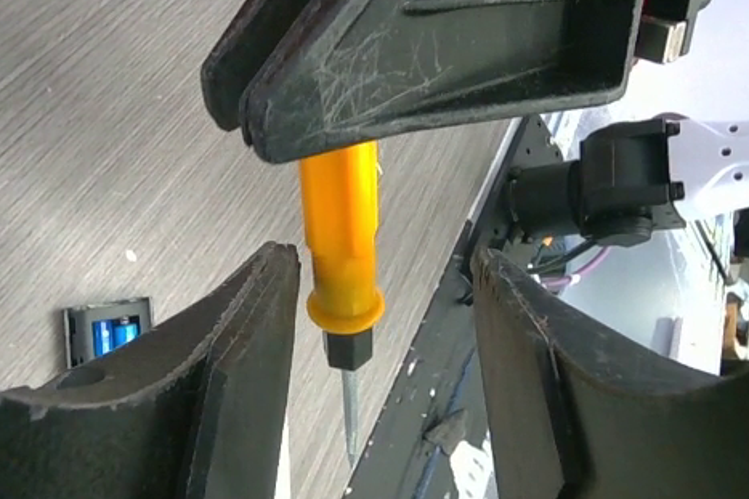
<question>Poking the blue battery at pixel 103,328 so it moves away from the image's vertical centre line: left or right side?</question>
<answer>right</answer>
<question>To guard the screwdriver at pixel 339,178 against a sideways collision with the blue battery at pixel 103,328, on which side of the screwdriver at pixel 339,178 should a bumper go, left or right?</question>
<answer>left</answer>
